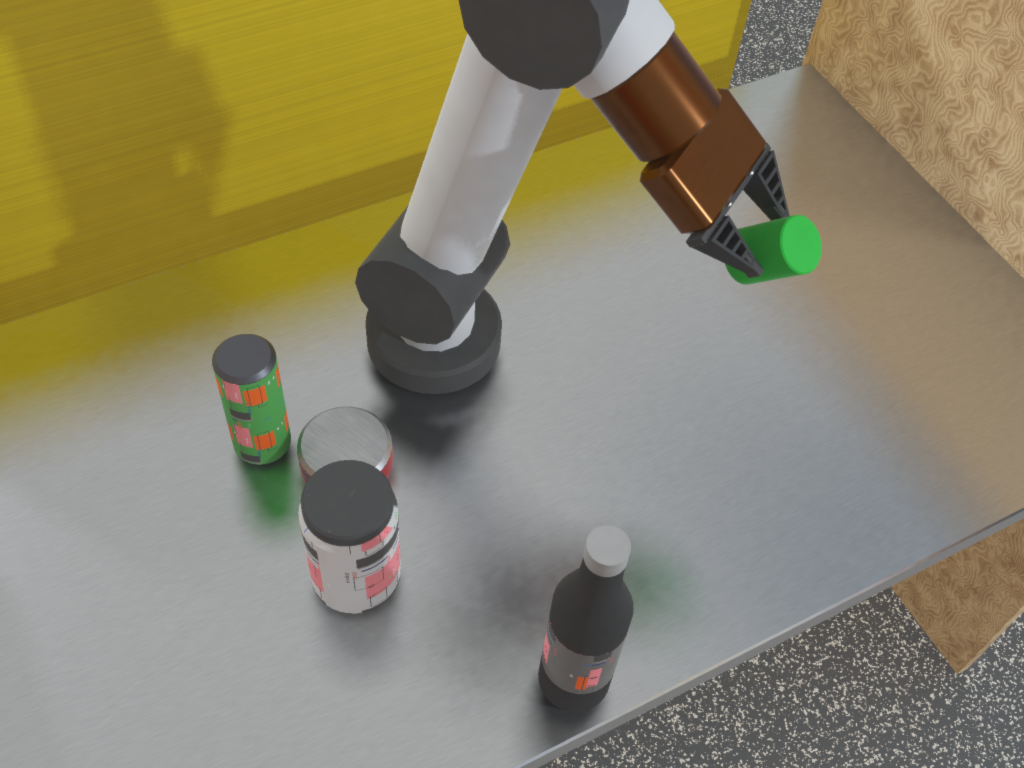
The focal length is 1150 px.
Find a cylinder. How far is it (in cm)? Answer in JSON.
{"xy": [781, 248], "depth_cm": 82.0}
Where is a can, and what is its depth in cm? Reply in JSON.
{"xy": [344, 440], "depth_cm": 103.7}
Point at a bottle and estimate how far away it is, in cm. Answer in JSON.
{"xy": [588, 624], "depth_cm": 81.6}
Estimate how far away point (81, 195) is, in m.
1.254
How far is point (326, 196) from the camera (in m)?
1.434
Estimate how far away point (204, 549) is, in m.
1.004
